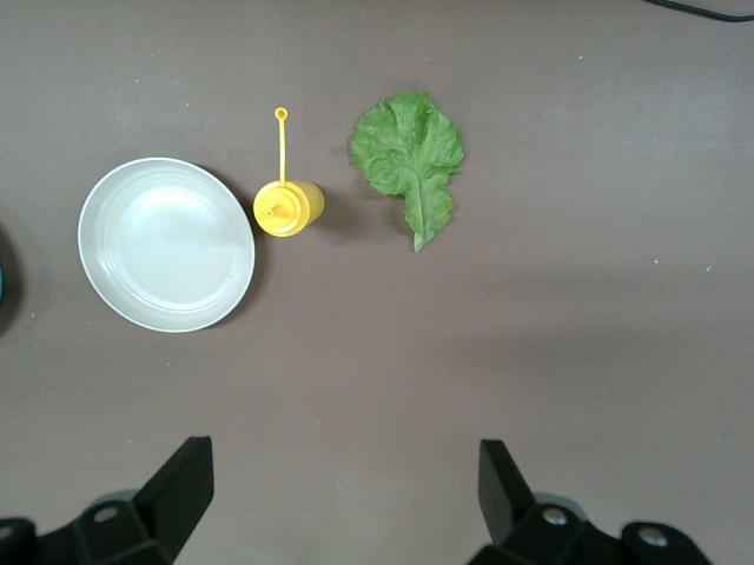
> Is the target, the plate at (166, 240), left or right of where the fingers are?
left
> gripper cam: up or down to line up with the plate at (166, 240)?
up
> Is the leaf at (407, 150) beyond where the jaws end up after a 600 millimeters advance along their pointing direction? (Y/N)
N
> My fingers vs the leaf at (407, 150): how far apart, left to right?
44 millimeters right
> How far ahead of the fingertips, along the gripper's axis, is the plate at (166, 240)?
375 millimeters
